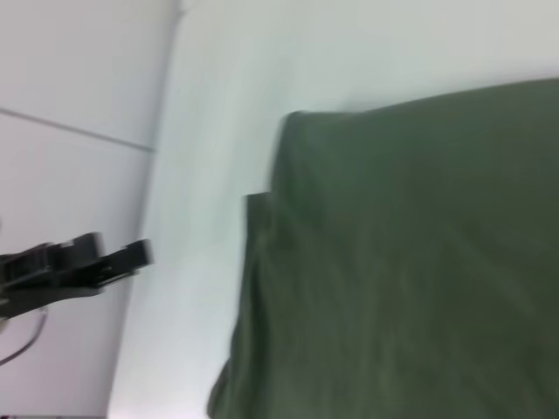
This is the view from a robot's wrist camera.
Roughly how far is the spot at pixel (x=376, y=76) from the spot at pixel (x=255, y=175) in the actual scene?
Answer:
16.5 cm
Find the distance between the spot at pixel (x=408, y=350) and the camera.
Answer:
28.3 cm
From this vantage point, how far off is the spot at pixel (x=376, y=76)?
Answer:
35.6 cm
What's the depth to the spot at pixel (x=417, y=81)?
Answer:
32.2 cm
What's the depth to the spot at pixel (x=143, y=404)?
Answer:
63.7 cm
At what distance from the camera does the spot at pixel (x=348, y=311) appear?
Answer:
32.9 cm
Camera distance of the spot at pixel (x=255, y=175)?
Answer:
48.2 cm
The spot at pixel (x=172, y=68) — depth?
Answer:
76.7 cm
